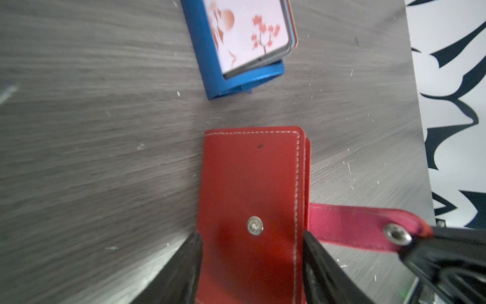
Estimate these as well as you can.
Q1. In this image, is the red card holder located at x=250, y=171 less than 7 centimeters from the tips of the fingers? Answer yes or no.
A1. Yes

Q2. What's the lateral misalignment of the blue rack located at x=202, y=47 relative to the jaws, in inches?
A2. Left by 1.2 inches

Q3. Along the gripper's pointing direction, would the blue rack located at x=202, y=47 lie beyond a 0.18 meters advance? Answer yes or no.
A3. No

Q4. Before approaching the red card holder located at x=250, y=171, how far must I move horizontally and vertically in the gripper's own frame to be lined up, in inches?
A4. Right by 0.1 inches; up by 1.2 inches

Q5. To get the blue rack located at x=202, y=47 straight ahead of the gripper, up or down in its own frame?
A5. Up

